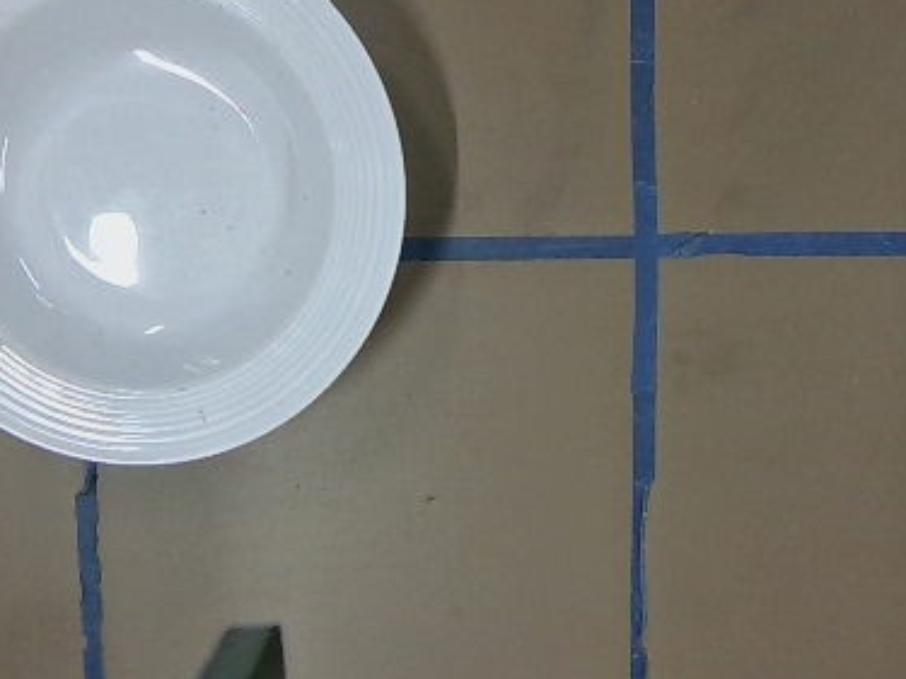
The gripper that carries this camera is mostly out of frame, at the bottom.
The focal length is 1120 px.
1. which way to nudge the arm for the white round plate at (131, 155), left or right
Left
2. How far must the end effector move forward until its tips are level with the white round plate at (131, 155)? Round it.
13 in
